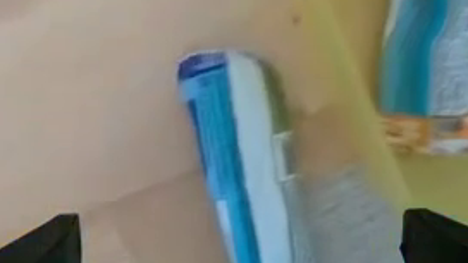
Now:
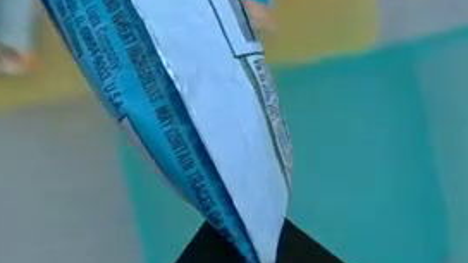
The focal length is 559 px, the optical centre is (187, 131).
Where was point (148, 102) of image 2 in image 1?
moved
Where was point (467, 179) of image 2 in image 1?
out of view
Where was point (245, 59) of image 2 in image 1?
moved
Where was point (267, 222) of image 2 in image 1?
moved
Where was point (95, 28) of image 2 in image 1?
moved
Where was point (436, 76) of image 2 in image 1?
out of view
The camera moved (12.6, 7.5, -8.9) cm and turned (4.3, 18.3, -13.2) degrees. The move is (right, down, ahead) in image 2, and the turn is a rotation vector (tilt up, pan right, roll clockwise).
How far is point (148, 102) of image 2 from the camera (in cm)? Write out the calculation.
Same point in image 1: it moved, so can't triangulate
Depth by eye ≈ 8.4 cm
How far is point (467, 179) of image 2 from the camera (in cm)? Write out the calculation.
Same point in image 1: out of view, so can't triangulate
Depth by eye ≈ 43.5 cm
